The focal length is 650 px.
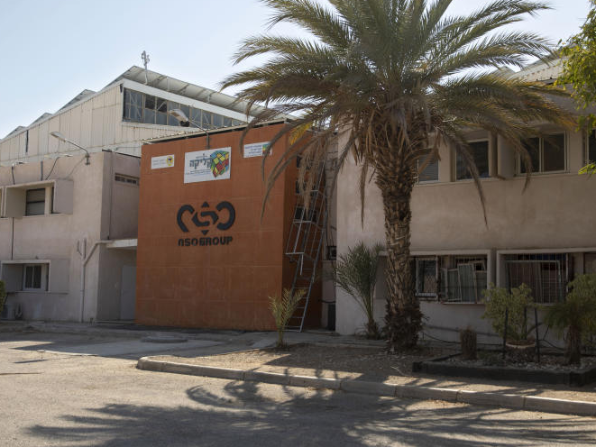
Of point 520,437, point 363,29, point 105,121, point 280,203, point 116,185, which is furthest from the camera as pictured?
point 105,121

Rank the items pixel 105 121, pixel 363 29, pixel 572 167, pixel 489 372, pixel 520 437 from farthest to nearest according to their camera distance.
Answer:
pixel 105 121 → pixel 572 167 → pixel 363 29 → pixel 489 372 → pixel 520 437

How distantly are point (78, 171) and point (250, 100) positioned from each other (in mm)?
14634

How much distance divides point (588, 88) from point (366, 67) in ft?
14.3

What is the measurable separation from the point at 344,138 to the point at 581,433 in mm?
12719

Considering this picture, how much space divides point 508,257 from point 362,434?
9824 millimetres

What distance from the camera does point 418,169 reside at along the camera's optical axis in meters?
14.7

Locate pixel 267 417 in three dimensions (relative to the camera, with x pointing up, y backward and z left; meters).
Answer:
(-2.41, -8.12, 0.38)

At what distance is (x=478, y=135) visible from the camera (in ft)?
53.6

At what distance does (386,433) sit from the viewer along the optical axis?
7032 millimetres

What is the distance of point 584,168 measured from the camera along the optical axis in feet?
39.1

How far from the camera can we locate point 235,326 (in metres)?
20.9

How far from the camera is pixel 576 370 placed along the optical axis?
991 centimetres

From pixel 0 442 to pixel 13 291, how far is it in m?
23.5

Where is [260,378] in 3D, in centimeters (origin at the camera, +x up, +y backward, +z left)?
(-272, -1150, 66)

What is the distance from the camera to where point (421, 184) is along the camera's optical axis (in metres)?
17.3

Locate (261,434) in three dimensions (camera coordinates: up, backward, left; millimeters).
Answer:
(-2280, -7046, 396)

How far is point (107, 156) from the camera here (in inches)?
1020

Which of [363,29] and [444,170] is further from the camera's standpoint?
[444,170]

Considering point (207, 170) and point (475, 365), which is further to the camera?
point (207, 170)

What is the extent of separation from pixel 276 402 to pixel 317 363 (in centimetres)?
339

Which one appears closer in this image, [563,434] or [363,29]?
[563,434]

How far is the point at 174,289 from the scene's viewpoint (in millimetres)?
22701
